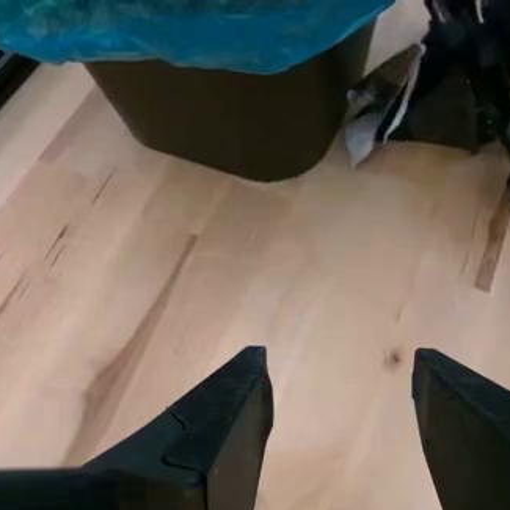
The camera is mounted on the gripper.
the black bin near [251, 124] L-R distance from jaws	left: 3.7 centimeters
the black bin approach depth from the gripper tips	20.0 centimeters
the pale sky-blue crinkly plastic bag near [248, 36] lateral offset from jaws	left: 3.0 centimeters
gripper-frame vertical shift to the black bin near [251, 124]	up: 4.4 centimeters
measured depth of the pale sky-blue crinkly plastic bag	19.2 centimeters
